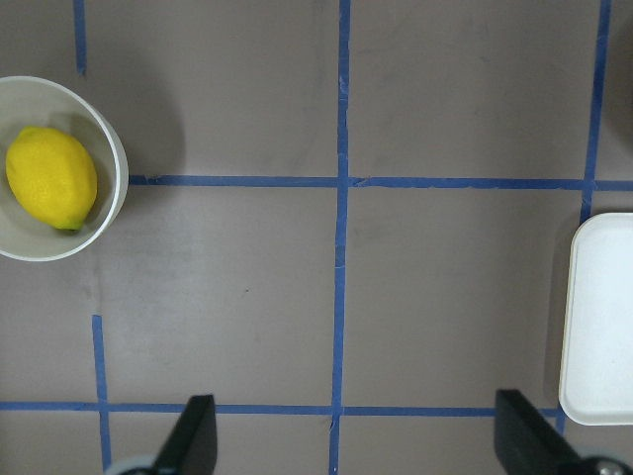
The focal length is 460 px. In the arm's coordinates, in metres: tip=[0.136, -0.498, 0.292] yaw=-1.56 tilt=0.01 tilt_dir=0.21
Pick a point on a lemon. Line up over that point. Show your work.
Lemon: pixel (51, 175)
Going straight down, the gripper lands at: (332, 264)
Gap right in the picture ≈ -0.237 m
Gap up in the picture ≈ 0.091 m
Picture right, in the arm's axes = (cos(yaw), sin(yaw)) = (cos(-1.56), sin(-1.56)) = (0.011, -1.000)
Picture up, in the arm's axes = (-sin(yaw), cos(yaw)) = (1.000, 0.011)
Move = gap right · picture right + gap up · picture up = -0.237 · (0.011, -1.000) + 0.091 · (1.000, 0.011) = (0.088, 0.238) m
New position = tip + move = (0.136, -0.498) + (0.088, 0.238) = (0.224, -0.260) m
Distance to move = √(0.088² + 0.238²) = 0.254 m
Lined up before moving (within 0.02 m)? 0.254 ≥ 0.02, so no
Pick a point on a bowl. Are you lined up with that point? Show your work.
Bowl: pixel (32, 101)
Going straight down, the gripper lands at: (332, 264)
Gap right in the picture ≈ -0.263 m
Gap up in the picture ≈ 0.157 m
Picture right, in the arm's axes = (cos(yaw), sin(yaw)) = (cos(-1.56), sin(-1.56)) = (0.011, -1.000)
Picture up, in the arm's axes = (-sin(yaw), cos(yaw)) = (1.000, 0.011)
Move = gap right · picture right + gap up · picture up = -0.263 · (0.011, -1.000) + 0.157 · (1.000, 0.011) = (0.154, 0.265) m
New position = tip + move = (0.136, -0.498) + (0.154, 0.265) = (0.290, -0.233) m
Distance to move = √(0.154² + 0.265²) = 0.306 m
Lined up (within 0.02 m)? 0.306 ≥ 0.02, so no
